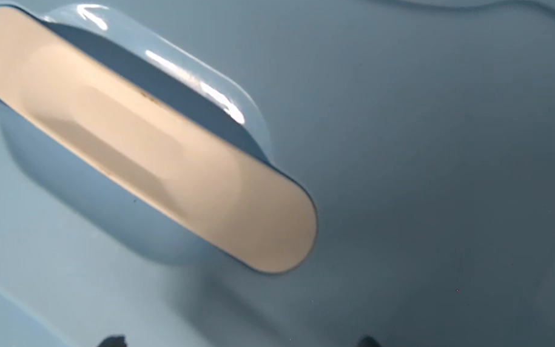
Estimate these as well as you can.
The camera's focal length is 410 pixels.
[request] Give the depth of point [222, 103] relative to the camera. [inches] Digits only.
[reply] 4.3
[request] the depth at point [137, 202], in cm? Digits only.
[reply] 11.3
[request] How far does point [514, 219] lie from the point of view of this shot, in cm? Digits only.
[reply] 10.8
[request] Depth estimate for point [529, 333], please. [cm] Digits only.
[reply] 11.1
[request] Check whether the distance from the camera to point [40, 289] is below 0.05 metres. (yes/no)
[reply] No
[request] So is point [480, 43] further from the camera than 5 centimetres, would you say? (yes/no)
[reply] Yes
